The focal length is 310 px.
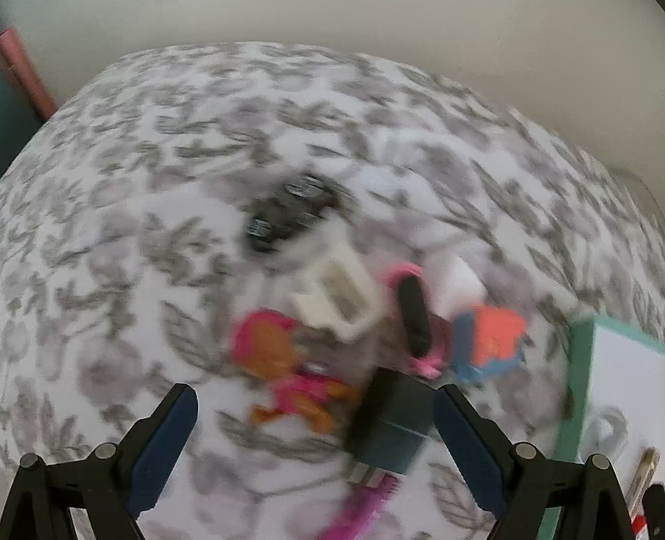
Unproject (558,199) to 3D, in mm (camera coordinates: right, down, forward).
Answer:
(231, -79, 244)

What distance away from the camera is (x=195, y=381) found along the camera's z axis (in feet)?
0.58

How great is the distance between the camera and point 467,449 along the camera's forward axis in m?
0.08

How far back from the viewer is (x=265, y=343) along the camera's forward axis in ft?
0.49

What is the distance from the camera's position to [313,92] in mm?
304

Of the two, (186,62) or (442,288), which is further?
(186,62)

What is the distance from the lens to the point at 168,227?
22.6 centimetres

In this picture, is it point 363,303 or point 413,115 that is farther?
point 413,115

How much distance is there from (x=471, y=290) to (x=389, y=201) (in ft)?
0.31

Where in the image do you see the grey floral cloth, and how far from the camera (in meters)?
[116, 210], 0.225 meters

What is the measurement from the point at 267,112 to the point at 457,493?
0.37 m

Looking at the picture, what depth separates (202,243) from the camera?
0.22 m

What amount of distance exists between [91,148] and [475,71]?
1.714 ft

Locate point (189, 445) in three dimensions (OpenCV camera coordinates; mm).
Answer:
(-91, 111, 157)

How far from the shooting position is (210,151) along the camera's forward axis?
0.27 meters

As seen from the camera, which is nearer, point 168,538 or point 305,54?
point 168,538

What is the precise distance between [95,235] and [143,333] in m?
0.12

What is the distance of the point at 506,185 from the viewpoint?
0.25m
